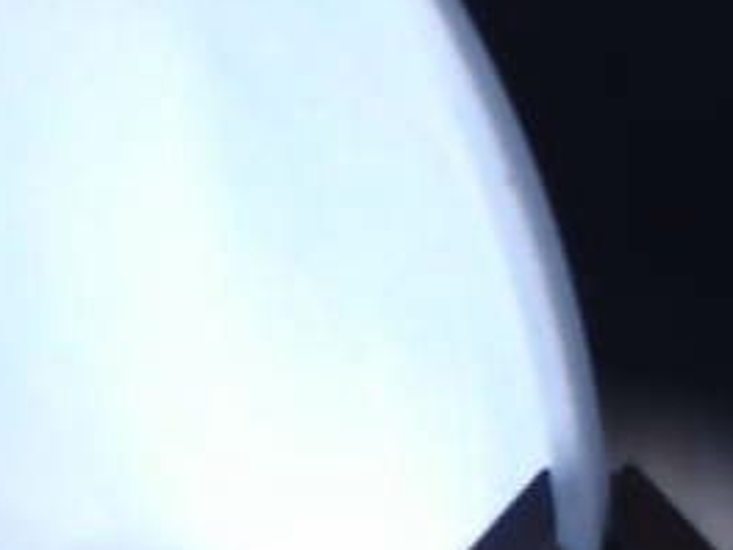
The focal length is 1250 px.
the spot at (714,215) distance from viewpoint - 5.8 in
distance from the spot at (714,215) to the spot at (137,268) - 2.9 in
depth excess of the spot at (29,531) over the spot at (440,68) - 3.8 in
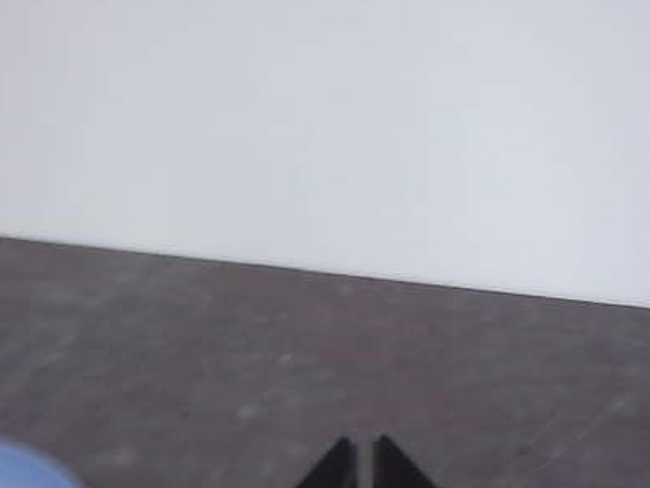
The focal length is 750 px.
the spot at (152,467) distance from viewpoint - 17.5 in
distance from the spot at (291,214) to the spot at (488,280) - 8.3 in
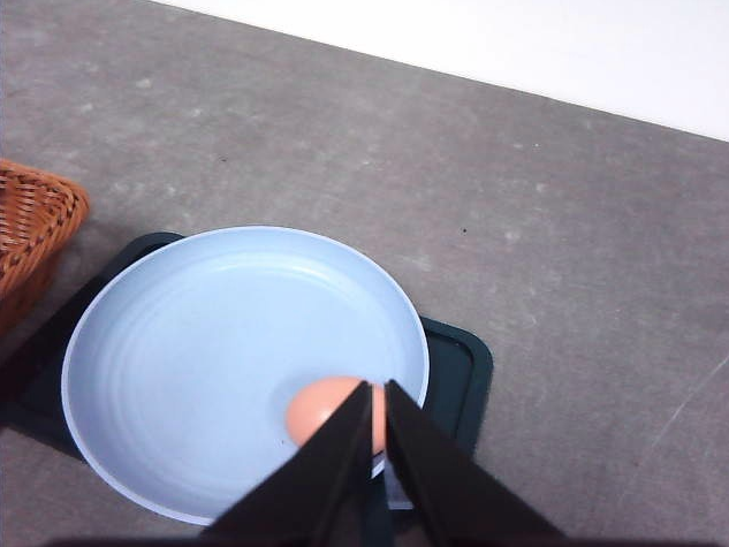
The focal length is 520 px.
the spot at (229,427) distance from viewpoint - 11.4 in
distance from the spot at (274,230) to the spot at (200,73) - 12.5 in
